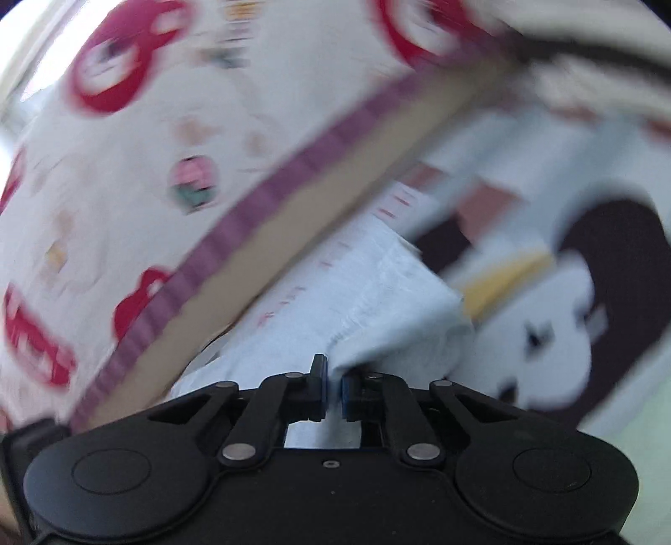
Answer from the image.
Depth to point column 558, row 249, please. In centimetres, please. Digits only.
17.7
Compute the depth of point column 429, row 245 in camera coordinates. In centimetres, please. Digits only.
27.9
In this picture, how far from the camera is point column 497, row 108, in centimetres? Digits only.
34.2
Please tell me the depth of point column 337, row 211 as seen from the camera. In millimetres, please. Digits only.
448
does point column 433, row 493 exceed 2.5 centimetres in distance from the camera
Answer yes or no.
Yes.
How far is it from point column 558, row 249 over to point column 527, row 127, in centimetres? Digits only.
20.5
